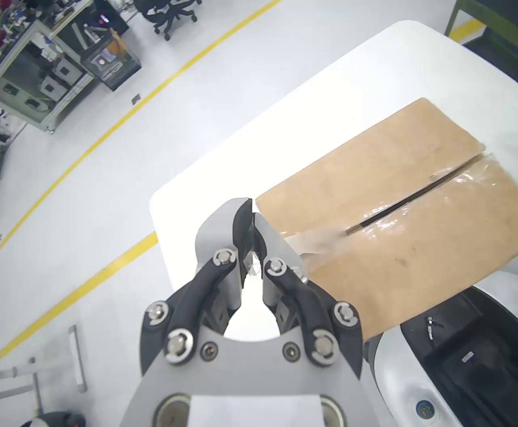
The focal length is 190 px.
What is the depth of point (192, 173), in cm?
61.0
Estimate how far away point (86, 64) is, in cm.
191.3
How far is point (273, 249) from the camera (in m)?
0.11
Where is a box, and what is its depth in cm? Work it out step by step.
Position in the image: (405, 215)
Opposite edges: (352, 139), (449, 297)
Size in pixels = √((449 − 352)² + (297 − 139)²) = 185 px
Actual size ≈ 24.3 cm
Depth = focal length × actual size / size in pixels = 190 × 24.3 / 185 = 25.0 cm
